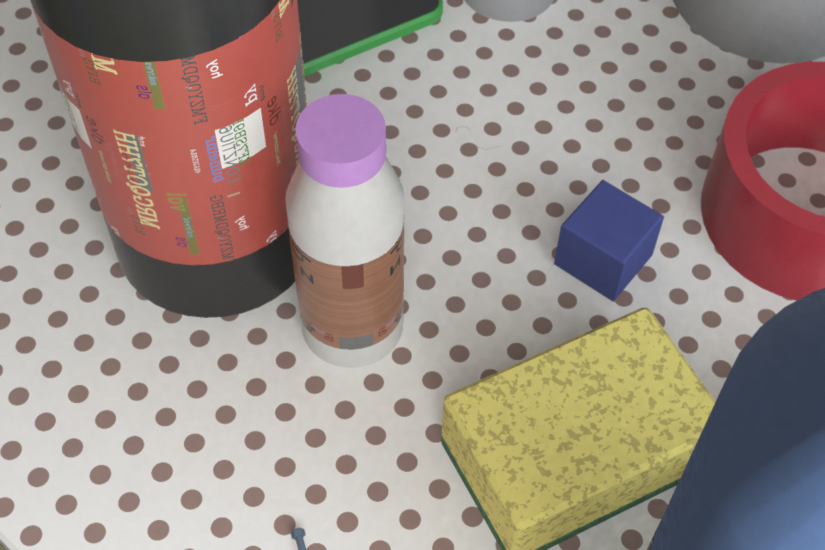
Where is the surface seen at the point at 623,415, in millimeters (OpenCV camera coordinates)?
(77, 51, 456)

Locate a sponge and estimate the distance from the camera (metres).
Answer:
(577, 431), 0.453 metres

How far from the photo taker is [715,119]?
0.583 meters

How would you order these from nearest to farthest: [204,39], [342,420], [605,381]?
[204,39], [605,381], [342,420]

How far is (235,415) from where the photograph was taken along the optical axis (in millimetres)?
497

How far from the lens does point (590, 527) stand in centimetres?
47.1

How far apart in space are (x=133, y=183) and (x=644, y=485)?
216 mm

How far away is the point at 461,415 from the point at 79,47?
18.5 centimetres

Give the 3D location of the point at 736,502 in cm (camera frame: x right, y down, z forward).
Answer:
(5.9, 4.1, 22.7)

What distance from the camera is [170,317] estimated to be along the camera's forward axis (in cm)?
52.2

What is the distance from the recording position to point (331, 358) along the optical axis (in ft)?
1.661

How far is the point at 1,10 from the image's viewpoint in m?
0.617

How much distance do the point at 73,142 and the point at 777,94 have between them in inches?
12.39

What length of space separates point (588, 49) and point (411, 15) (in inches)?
3.45

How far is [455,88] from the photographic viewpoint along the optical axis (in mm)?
592

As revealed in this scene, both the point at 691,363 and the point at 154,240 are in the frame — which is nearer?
the point at 154,240

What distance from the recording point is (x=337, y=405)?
1.640ft
